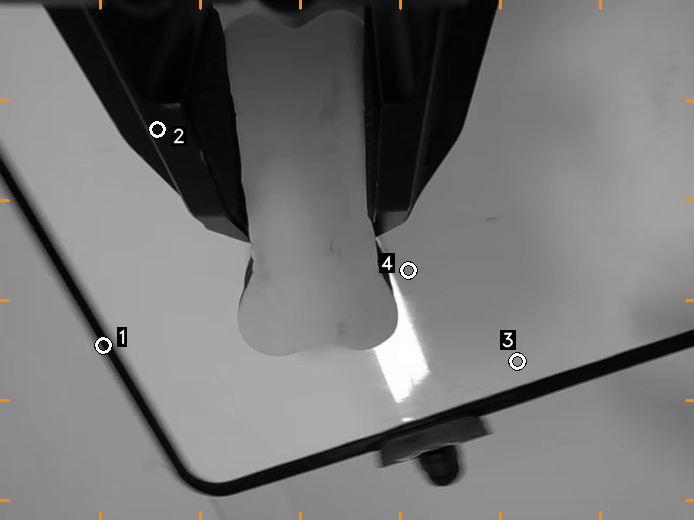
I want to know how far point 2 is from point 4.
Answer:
7.3 centimetres.
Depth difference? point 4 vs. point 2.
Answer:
5.3 centimetres.
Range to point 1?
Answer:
12.8 centimetres.
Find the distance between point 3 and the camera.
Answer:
12.2 centimetres.
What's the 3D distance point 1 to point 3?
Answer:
12.3 centimetres.
